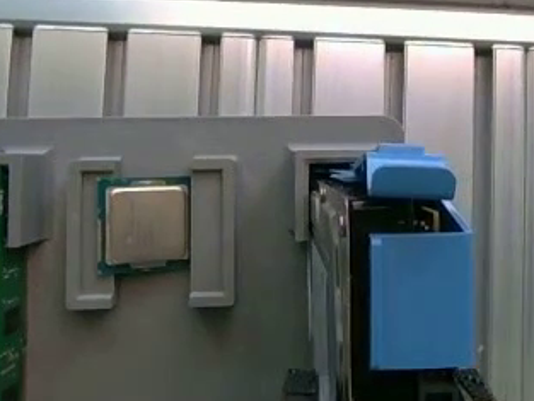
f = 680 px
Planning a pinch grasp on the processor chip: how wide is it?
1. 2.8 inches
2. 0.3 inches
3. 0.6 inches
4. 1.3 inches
4
